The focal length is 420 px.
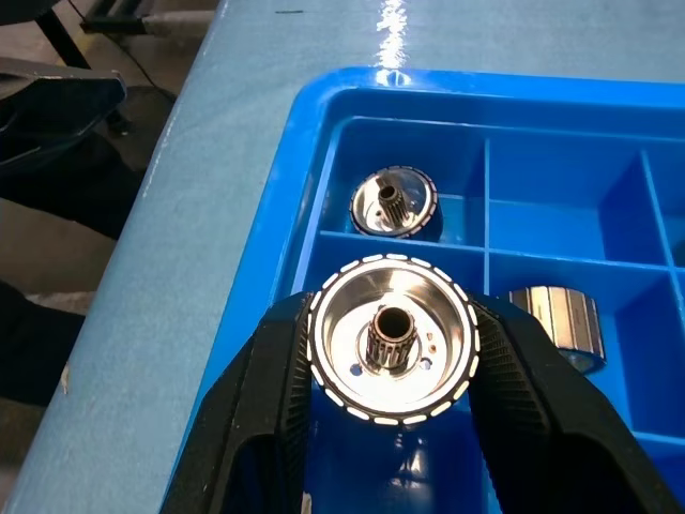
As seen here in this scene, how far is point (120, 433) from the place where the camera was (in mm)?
157

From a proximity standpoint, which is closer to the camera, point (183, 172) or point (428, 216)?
point (428, 216)

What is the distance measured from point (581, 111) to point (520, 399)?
121mm

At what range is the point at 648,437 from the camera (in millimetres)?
112

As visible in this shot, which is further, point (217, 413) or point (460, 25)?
point (460, 25)

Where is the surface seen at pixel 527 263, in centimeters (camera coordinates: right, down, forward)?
(6.3, 0.3, 13.9)

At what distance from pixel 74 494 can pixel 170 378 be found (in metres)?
0.049

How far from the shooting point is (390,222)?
0.514ft

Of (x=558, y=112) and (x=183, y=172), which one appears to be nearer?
(x=558, y=112)

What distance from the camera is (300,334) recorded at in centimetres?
8.2

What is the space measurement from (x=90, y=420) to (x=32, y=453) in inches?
0.90

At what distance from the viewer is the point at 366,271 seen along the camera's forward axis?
0.094 meters

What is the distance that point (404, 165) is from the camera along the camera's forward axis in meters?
0.178

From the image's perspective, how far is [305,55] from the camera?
0.268 m

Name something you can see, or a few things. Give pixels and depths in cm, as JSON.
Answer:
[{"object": "roller", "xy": [392, 338], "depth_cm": 8.1}]

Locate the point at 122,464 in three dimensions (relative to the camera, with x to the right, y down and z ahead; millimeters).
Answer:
(-77, 76, 152)

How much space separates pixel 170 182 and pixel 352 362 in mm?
170

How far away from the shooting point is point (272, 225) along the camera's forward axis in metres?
0.131
